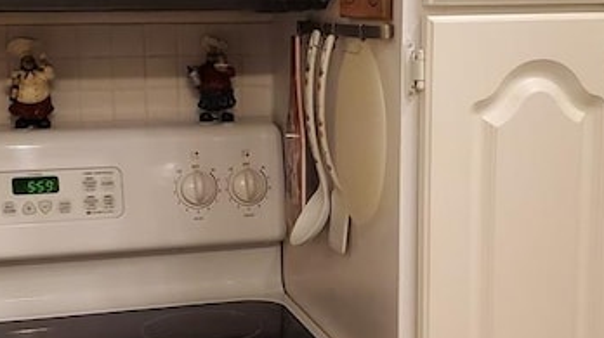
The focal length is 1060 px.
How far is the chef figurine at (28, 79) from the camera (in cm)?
154.6
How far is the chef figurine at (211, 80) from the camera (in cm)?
163.3
